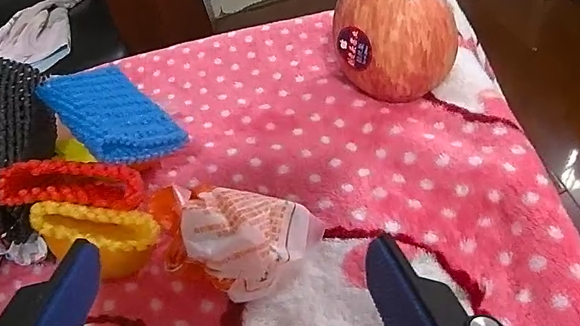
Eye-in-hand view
Compare the orange-printed wrapper seen at (251, 233) with the apple seen at (395, 47): which one is closer to the camera? The orange-printed wrapper.
open gripper how much for the orange-printed wrapper seen at (251, 233)? No need to be exact. Don't use digits. Four centimetres.
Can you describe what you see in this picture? A pink blanket with white dots holds a red apple with a dark sticker, a crumpled white and orange wrapper, and blue, red, yellow and black textured items on the left, with two dark gripper fingers in the foreground.
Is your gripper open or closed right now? It is open.
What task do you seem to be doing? I seem to be reaching to pick up a crumpled wrapper from a soft blanket.
